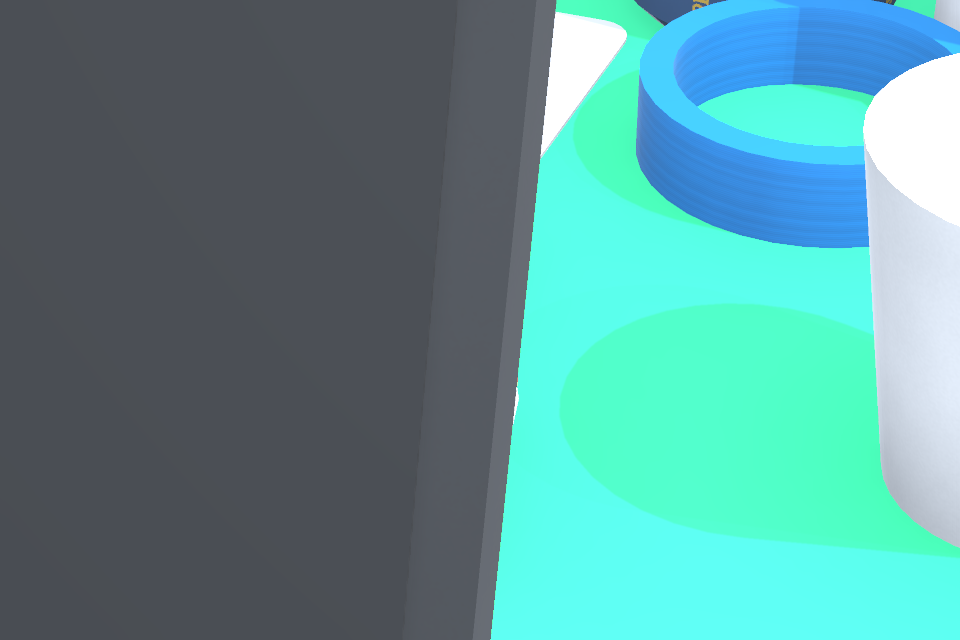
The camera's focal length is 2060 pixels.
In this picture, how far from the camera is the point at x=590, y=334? around 48.1 cm
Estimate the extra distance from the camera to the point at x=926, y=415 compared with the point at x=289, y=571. around 14.6 cm
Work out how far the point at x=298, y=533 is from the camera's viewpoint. around 25.6 cm
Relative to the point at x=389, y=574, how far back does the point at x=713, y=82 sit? around 31.7 cm
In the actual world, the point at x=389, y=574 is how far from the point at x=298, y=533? around 1.3 cm
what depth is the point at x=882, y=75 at around 57.0 cm
